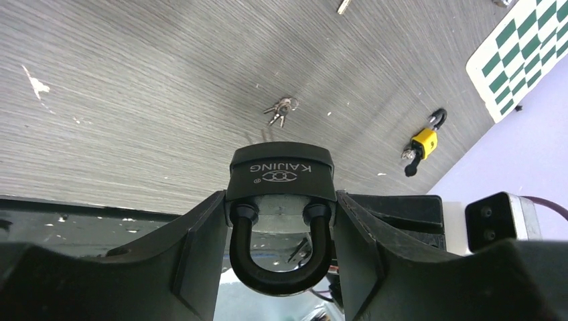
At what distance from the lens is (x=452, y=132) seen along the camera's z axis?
0.587 meters

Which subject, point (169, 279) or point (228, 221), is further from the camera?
point (228, 221)

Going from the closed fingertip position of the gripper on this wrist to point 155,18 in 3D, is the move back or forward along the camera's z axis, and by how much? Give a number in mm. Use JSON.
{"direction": "forward", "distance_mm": 54}

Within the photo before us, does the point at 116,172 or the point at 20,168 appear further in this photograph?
the point at 116,172

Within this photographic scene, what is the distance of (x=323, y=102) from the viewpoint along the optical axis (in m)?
0.343

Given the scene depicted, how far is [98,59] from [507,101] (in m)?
0.760

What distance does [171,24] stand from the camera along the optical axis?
8.30 inches

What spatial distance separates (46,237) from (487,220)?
1.239 feet

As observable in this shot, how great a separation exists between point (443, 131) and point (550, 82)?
0.348 meters

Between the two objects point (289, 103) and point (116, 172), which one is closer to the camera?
point (116, 172)

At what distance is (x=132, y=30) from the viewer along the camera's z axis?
20.0 cm

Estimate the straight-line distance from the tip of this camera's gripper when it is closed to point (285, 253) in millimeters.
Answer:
410

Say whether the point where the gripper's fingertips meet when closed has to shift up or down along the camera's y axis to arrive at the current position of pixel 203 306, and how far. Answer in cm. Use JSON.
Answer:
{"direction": "down", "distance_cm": 3.3}

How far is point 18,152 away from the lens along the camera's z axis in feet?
0.694

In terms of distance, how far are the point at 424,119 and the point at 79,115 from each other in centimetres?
48.6

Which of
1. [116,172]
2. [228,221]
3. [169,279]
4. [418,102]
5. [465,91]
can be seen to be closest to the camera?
[169,279]

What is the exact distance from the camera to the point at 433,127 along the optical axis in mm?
520

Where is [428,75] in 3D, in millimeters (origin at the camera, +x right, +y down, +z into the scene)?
(210, -124, 419)

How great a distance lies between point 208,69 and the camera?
24.6 centimetres

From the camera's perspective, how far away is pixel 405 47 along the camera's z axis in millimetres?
356

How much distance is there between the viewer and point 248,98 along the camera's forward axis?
0.285m

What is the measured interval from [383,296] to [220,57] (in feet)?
0.744

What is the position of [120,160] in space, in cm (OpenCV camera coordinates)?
(-14.6, -0.1, 25.7)

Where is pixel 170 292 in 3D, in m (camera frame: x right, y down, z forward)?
(-0.028, 0.033, 0.072)

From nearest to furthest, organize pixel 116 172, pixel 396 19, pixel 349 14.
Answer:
pixel 116 172 < pixel 349 14 < pixel 396 19

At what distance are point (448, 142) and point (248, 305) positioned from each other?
1.782ft

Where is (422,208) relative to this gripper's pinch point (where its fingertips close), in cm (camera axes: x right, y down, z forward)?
(11.2, 1.9, 7.7)
